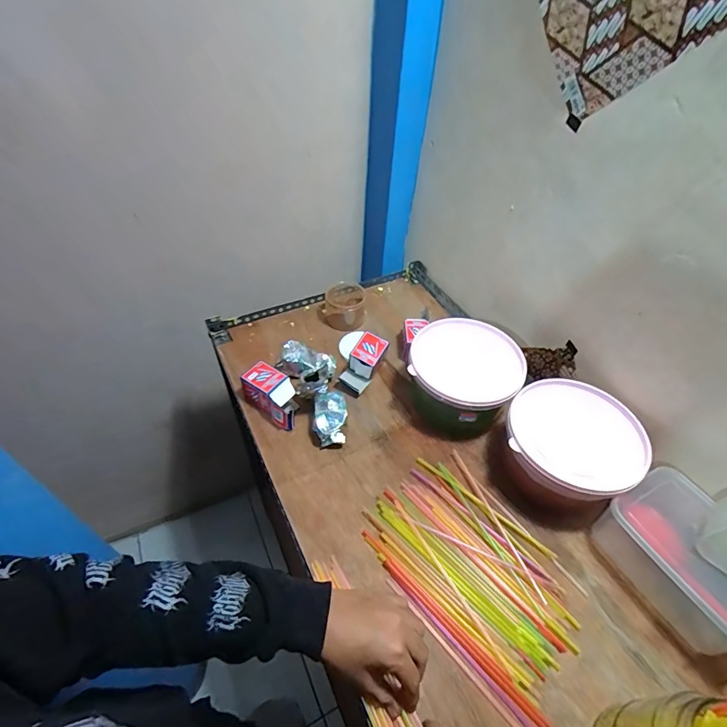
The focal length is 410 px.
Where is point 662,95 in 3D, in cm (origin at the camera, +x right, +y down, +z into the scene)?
(34.2, -30.6, 46.5)

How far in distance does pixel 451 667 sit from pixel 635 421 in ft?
1.365

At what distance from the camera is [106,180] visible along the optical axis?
629mm

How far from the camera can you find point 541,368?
2.490ft

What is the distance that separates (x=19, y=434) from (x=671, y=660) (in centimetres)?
152.7

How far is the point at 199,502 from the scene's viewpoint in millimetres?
1575

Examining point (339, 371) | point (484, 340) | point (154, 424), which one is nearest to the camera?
point (484, 340)

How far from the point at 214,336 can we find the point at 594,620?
30.85 inches

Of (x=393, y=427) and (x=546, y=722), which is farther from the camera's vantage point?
(x=393, y=427)

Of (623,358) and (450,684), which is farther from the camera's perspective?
(623,358)

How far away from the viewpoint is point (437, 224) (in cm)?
91.9

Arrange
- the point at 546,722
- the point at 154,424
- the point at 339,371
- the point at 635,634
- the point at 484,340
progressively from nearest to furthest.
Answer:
the point at 546,722 → the point at 635,634 → the point at 484,340 → the point at 339,371 → the point at 154,424

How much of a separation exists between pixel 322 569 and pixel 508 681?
9.96 inches

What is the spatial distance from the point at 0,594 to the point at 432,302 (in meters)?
0.879

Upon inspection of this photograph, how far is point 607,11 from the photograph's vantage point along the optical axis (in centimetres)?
48.6

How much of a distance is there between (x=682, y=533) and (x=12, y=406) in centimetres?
149.4

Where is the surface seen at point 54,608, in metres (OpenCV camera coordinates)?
(-0.257, 0.203, 0.339)

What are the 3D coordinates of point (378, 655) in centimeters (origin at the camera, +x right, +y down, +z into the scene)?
(1.5, 29.7, 41.4)

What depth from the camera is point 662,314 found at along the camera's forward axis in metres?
0.545

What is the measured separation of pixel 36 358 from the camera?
104.4 centimetres

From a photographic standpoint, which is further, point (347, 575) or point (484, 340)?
point (484, 340)

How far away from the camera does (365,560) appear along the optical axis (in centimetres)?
56.8

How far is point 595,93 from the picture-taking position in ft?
1.730
